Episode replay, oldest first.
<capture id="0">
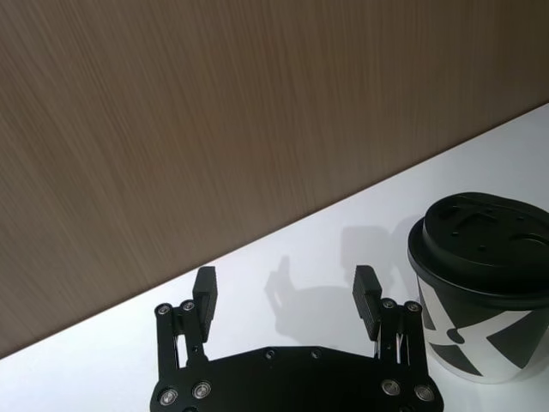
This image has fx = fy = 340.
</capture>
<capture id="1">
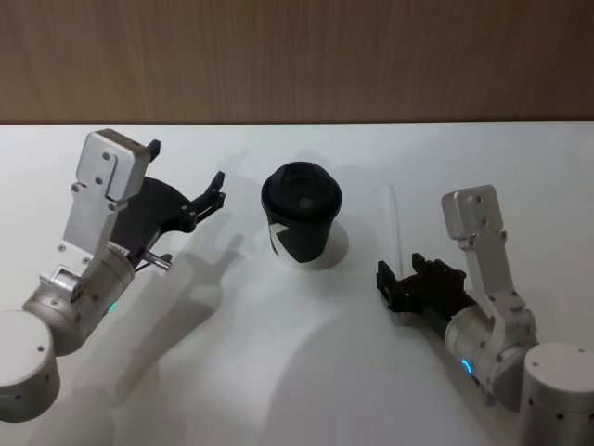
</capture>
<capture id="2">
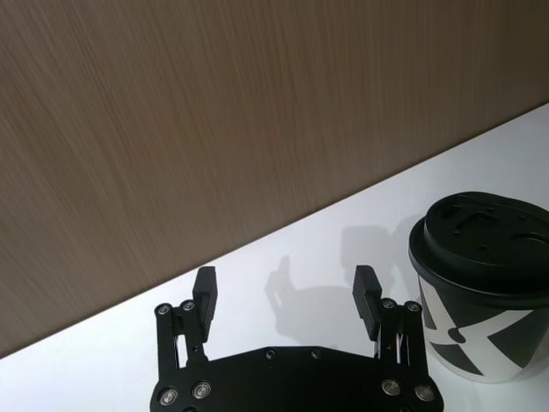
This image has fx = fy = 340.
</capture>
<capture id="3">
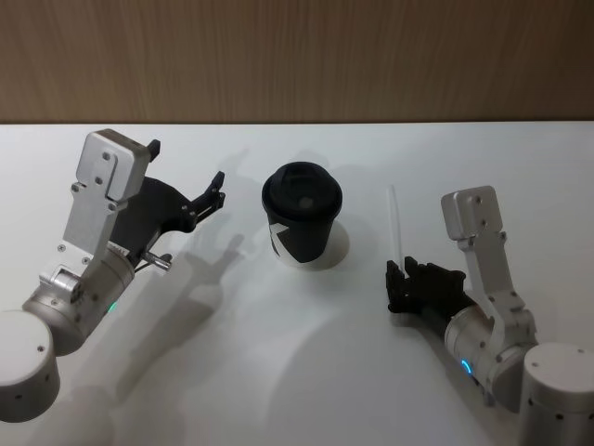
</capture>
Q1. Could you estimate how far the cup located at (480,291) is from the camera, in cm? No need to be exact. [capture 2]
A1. 17 cm.

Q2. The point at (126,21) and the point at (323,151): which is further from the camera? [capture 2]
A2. The point at (323,151).

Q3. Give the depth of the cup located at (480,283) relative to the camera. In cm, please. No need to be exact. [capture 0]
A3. 17 cm.

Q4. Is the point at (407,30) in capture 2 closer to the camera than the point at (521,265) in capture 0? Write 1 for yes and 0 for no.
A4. 0

